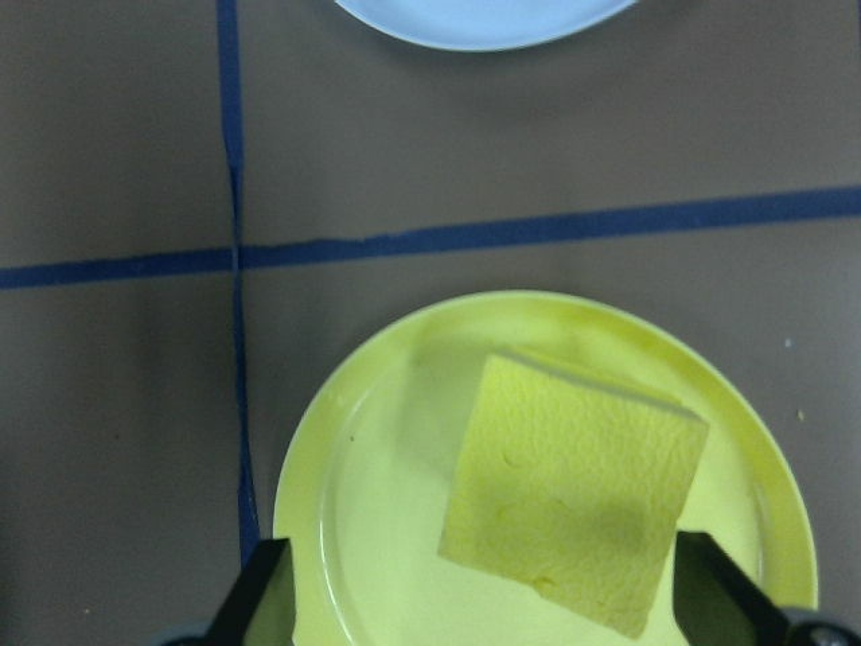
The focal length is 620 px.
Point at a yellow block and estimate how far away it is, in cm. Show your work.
Position in the image: (575, 489)
Edges: (536, 591), (600, 389)
Size in pixels = √((600 - 536)² + (591 - 389)²) = 212 px
True size ≈ 6.1 cm
Depth = focal length · true size / size in pixels = 620 · 6.1 / 212 = 17.8 cm
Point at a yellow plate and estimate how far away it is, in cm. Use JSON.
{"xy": [349, 499], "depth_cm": 25.4}
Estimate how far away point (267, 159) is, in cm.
26.8
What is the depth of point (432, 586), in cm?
24.8
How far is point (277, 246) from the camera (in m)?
0.267
